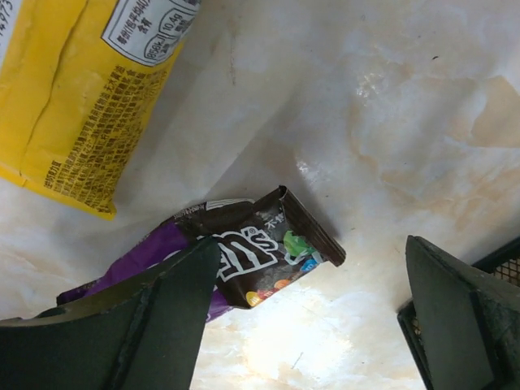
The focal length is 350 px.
Lining my fingers up with the yellow bag @ (x=67, y=61) takes a sideways move of 5.6 centimetres left.
